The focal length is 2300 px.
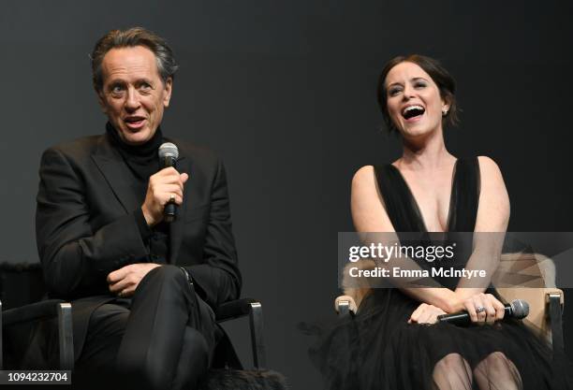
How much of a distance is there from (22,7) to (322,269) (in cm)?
158

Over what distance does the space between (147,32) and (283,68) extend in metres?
1.99

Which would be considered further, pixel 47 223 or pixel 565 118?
pixel 565 118

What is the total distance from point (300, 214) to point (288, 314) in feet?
1.31

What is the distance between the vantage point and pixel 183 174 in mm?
6332

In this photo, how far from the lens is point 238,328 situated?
8.91 m

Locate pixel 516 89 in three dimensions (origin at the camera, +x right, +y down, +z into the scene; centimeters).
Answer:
(90, -42, 905)

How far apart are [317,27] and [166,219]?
2760 millimetres

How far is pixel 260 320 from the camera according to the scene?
638 centimetres

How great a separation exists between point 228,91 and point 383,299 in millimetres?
2243

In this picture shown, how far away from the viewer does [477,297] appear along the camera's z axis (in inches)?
249

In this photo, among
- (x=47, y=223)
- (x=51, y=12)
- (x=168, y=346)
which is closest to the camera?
(x=168, y=346)

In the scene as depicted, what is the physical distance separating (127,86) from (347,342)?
101cm

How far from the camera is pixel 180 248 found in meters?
6.66

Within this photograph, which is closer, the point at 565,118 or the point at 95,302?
the point at 95,302

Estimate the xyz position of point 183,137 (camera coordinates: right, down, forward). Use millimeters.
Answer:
(-389, -215, 8656)

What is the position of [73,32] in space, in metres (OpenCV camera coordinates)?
(-0.78, -0.59, 8.38)

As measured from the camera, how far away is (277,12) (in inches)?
347

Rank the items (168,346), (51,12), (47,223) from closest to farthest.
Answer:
(168,346)
(47,223)
(51,12)

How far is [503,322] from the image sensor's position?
251 inches

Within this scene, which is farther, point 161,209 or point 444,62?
point 444,62

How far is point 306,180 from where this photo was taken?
352 inches

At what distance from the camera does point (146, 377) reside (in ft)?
17.5
